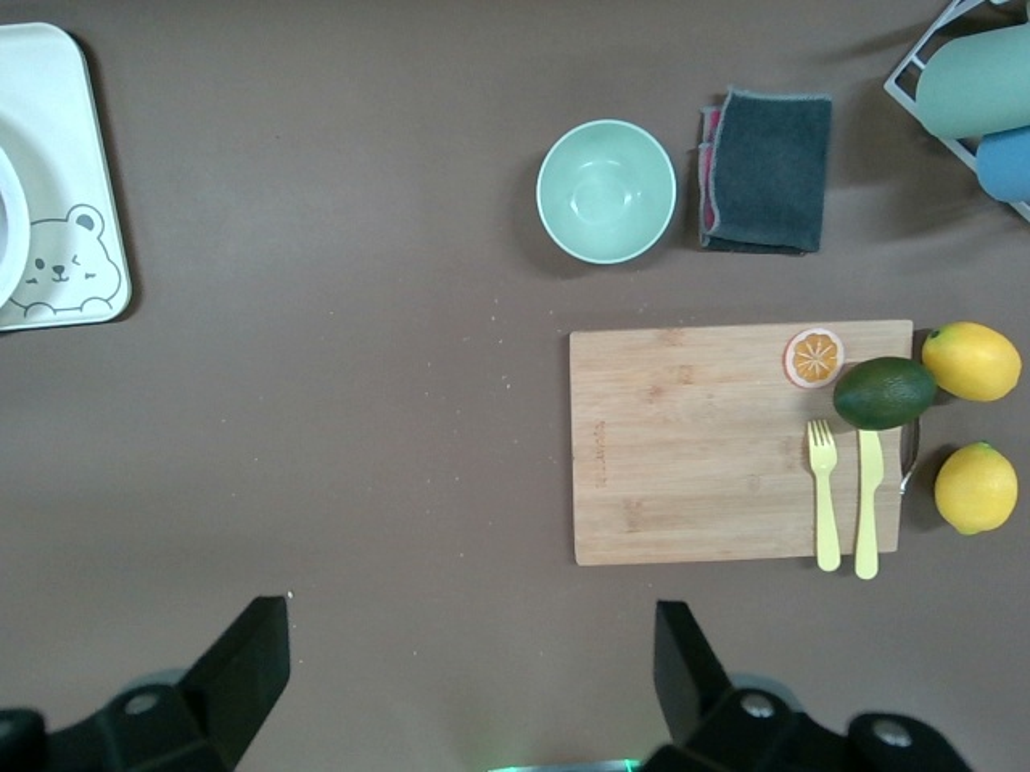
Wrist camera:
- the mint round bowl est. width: 11.9cm.
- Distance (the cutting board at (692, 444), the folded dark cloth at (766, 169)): 26.5cm.
